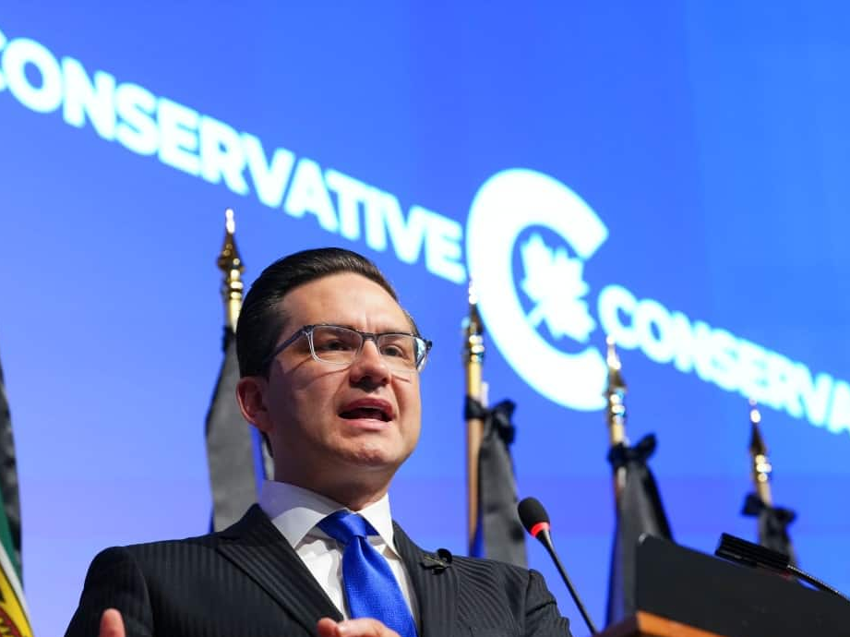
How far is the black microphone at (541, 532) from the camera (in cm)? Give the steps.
Edges: (521, 499), (596, 631)
Physical span across the line of sight ≈ 19.5 cm
Apparent span = √((596 − 521)² + (631 − 499)²) = 152 px
Focal length ≈ 1630 px
Depth = focal length × physical span ÷ apparent span = 1630 × 19.5 ÷ 152 = 209.1 cm
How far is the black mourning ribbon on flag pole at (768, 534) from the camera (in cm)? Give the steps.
Edges: (748, 494), (795, 566)
Physical span across the line of sight ≈ 27.3 cm
Apparent span = √((795 − 748)² + (566 − 494)²) = 86 px
Depth = focal length × physical span ÷ apparent span = 1630 × 27.3 ÷ 86 = 517.4 cm
